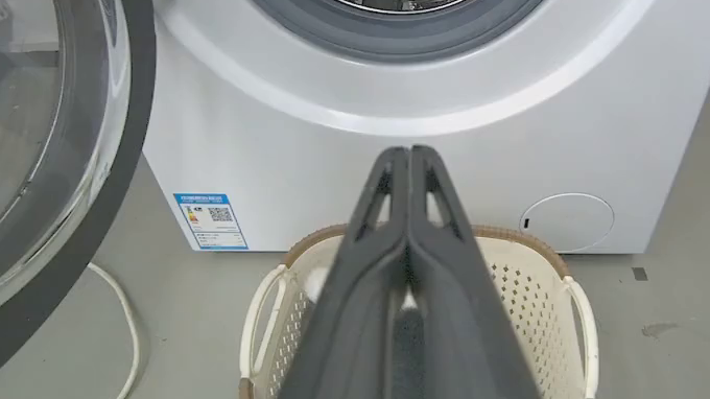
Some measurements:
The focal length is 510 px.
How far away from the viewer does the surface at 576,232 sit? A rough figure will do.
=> 0.62 m
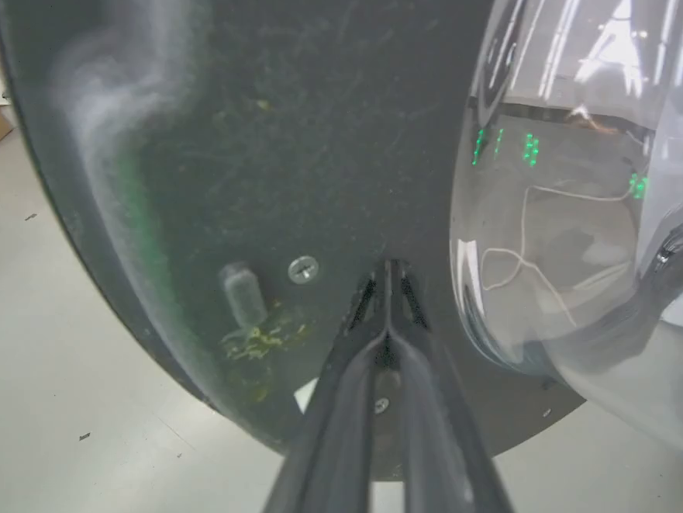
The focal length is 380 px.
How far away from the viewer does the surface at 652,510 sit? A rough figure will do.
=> 0.40 m
